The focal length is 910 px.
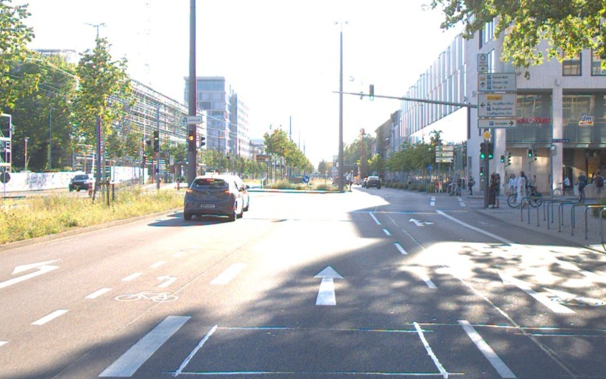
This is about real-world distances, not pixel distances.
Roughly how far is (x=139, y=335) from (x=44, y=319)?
149cm

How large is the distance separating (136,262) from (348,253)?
15.3ft

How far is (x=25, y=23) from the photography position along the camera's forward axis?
73.2 ft

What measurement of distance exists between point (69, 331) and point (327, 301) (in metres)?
3.36

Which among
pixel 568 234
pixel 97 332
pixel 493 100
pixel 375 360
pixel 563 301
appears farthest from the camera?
pixel 493 100

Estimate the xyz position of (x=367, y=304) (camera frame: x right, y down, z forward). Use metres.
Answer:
(0.80, 1.37, 11.35)

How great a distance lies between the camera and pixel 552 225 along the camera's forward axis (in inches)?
1209

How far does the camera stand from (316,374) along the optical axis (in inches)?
287

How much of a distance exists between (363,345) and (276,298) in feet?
10.9

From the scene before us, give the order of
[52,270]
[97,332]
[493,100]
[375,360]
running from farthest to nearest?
1. [493,100]
2. [52,270]
3. [97,332]
4. [375,360]

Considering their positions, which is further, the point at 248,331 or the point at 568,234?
the point at 568,234

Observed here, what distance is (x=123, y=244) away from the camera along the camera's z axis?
20.2m

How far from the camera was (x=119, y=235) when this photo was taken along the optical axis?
2327cm

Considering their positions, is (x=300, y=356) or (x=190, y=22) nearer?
(x=300, y=356)

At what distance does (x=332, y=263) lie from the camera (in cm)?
1657

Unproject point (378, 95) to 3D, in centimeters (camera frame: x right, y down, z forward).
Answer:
(401, -474, 4810)

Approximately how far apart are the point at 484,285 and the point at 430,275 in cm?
140

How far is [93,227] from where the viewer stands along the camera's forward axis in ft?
79.3

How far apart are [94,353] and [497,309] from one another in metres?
5.11

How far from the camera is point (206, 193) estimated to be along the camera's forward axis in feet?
99.1

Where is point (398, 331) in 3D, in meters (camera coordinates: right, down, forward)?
(0.98, 1.39, 9.39)

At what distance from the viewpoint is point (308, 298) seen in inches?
459

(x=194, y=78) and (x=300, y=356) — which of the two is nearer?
(x=300, y=356)
